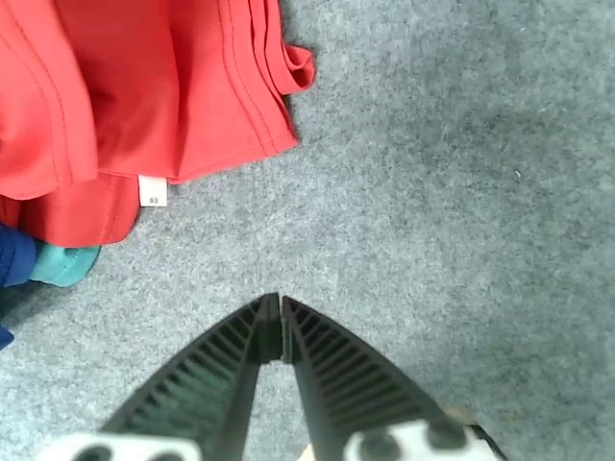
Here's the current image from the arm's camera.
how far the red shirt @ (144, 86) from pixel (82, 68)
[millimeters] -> Around 29 mm.
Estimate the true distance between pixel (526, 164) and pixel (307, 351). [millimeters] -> Around 179 mm.
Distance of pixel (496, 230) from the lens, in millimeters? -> Around 229 mm.
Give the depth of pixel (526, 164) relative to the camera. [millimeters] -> Around 223 mm.
